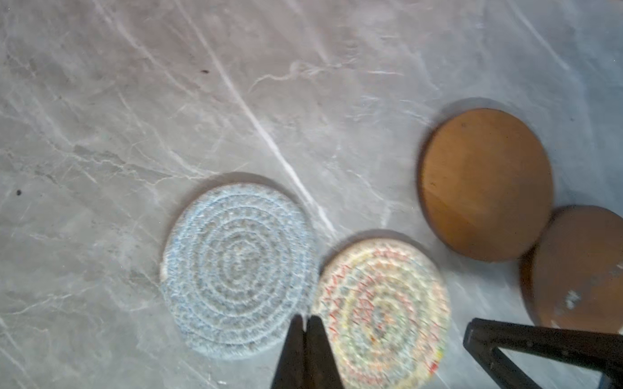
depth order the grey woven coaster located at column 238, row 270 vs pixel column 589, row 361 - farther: grey woven coaster located at column 238, row 270
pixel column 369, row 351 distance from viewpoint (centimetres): 22.7
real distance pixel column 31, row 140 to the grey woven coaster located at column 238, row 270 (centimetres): 15.8
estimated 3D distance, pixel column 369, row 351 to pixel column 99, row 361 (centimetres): 17.9
